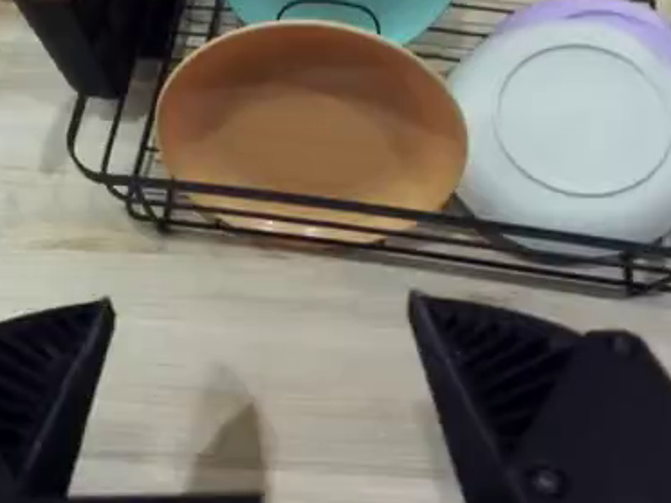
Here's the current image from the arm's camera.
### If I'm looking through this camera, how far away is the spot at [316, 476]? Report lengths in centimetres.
Close to 39.6cm.

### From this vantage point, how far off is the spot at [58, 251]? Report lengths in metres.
Estimated at 0.439m.

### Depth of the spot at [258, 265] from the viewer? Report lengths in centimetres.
Roughly 44.9cm from the viewpoint.

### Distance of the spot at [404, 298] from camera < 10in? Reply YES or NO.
NO.

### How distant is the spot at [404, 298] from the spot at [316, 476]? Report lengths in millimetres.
My estimate is 129mm.

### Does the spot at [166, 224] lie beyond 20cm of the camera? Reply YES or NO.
YES.

